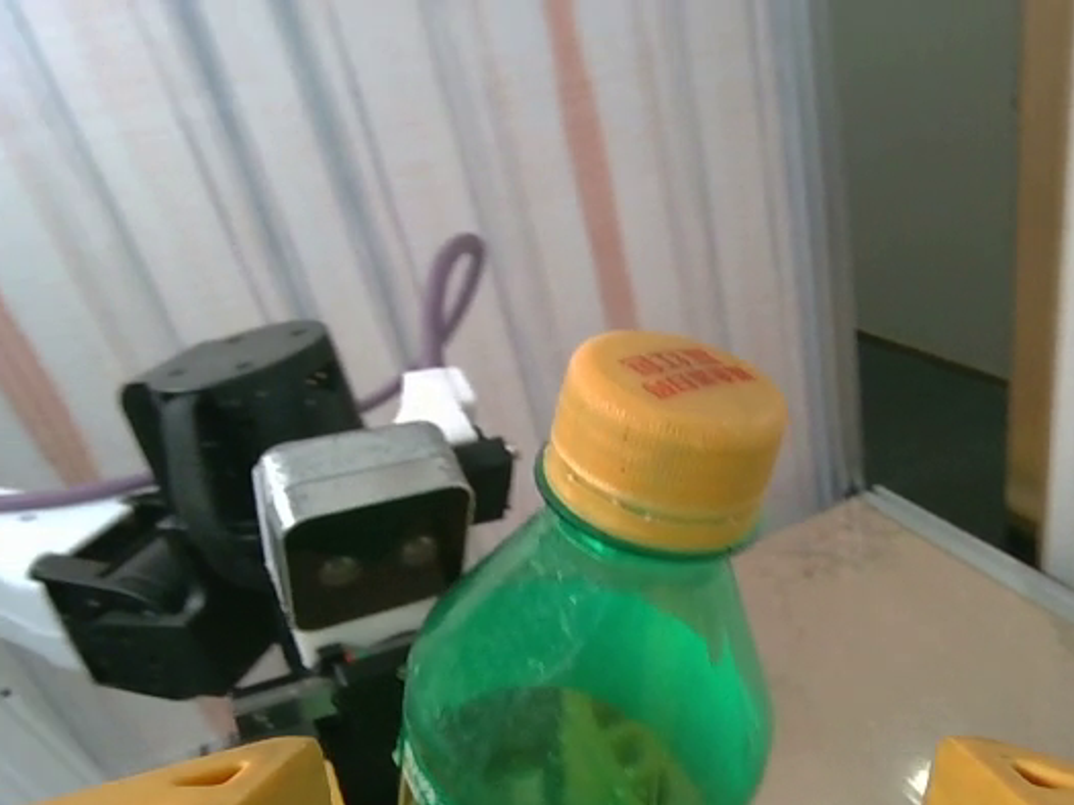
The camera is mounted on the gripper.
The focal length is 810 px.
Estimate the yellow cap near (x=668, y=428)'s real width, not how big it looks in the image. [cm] My estimate is 2.8 centimeters.
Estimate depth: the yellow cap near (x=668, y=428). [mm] It's 92 millimeters away.
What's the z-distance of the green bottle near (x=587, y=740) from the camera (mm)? Roughly 108 millimeters.
